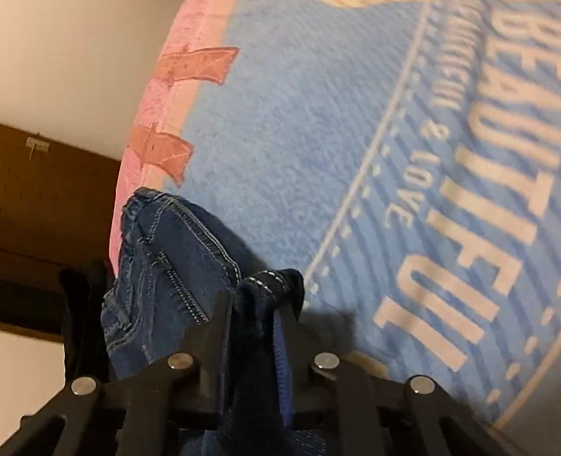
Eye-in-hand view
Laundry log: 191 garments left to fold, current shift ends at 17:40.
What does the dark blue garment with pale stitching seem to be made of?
Denim fabric
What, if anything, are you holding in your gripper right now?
You are pinching a fold of a dark blue garment.
Report the depth value at the point at (74, 233). Answer in cm.
184
What's the depth to the blanket at (425, 130) in cm?
12
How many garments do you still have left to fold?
You still have 191 garments left to fold.
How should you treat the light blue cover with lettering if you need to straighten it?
Pull it gently by its edges and smooth it flat so the fabric doesn't bunch up or snag.
